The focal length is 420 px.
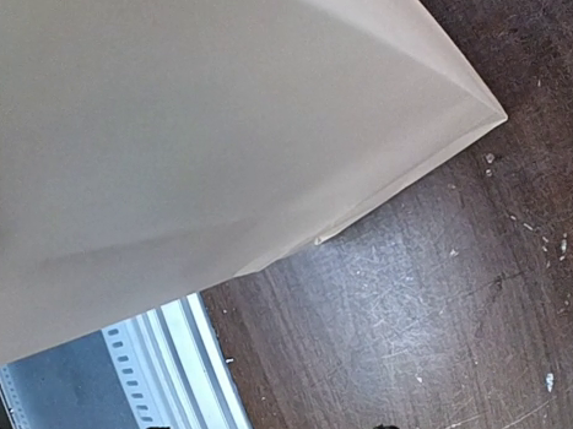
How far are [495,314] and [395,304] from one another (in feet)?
0.157

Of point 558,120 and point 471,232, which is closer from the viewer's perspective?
point 558,120

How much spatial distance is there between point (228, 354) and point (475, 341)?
149 mm

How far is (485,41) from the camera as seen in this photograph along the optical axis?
0.157 m

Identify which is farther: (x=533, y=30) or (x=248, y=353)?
(x=248, y=353)

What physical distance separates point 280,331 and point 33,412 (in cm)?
46.6

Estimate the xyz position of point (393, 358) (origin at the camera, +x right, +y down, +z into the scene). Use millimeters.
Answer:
(53, 70, 192)

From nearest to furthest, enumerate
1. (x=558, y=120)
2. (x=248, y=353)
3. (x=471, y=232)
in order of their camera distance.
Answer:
1. (x=558, y=120)
2. (x=471, y=232)
3. (x=248, y=353)

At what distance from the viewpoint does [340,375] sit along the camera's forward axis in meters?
0.209

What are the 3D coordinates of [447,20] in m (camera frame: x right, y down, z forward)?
(0.073, -0.087, 0.164)

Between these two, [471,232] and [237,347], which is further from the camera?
[237,347]

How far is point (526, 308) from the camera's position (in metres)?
0.158

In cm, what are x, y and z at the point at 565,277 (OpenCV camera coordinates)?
(11.8, 2.5, 14.8)

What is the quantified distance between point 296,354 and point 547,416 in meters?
0.138

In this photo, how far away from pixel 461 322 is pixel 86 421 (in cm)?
38.6

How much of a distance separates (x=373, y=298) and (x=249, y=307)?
0.251 feet

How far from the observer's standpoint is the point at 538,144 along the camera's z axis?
150mm

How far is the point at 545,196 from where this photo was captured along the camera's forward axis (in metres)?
0.151

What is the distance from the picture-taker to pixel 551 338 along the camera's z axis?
0.152 m

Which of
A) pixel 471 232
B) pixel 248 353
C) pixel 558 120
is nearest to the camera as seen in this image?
pixel 558 120

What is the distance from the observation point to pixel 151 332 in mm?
286

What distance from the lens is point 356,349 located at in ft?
0.666

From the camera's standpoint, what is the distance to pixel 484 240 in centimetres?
16.6
